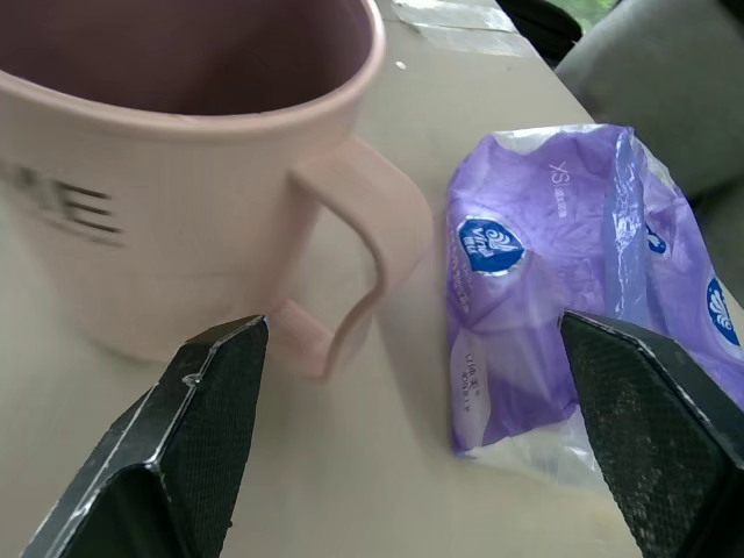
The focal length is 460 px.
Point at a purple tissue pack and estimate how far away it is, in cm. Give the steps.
Location: (566, 217)
Opposite edges: (447, 296), (719, 281)
Apparent size = √((719 − 447)² + (296 − 281)²) = 272 px
True size ≈ 9.1 cm
Depth = focal length × true size ÷ apparent size = 460 × 9.1 ÷ 272 = 15.4 cm
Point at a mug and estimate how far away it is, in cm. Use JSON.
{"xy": [179, 142], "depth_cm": 6.7}
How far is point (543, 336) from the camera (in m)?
0.128
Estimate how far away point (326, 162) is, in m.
0.086
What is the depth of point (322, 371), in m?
0.133
